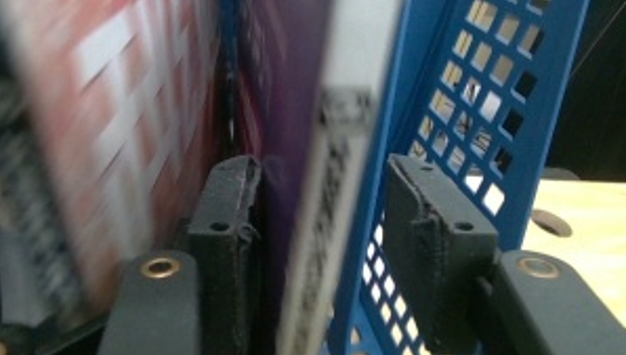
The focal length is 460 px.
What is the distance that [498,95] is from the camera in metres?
0.24

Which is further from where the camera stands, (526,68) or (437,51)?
(437,51)

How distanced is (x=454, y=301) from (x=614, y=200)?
0.67 meters

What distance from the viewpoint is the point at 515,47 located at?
0.23 meters

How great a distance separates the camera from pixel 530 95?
21.8 cm

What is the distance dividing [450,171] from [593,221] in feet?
1.32

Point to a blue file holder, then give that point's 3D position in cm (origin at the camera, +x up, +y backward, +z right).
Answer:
(484,74), at (5.4, -24.5, 8.9)

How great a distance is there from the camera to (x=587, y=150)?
1.60 meters

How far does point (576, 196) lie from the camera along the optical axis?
618mm

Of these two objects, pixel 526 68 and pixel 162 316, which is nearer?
pixel 162 316

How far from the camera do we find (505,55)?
9.23 inches

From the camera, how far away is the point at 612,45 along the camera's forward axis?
55.42 inches

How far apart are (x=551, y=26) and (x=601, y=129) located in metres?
1.59

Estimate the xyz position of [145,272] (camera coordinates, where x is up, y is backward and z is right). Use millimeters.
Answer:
(-14, -67, -25)

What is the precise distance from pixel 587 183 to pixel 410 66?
48.9cm

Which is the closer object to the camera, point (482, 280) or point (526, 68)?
point (482, 280)

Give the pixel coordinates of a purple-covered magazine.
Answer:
(335, 106)

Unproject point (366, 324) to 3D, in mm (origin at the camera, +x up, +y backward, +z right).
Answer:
(-109, -345, 39)

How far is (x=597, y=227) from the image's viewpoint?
1.847 feet
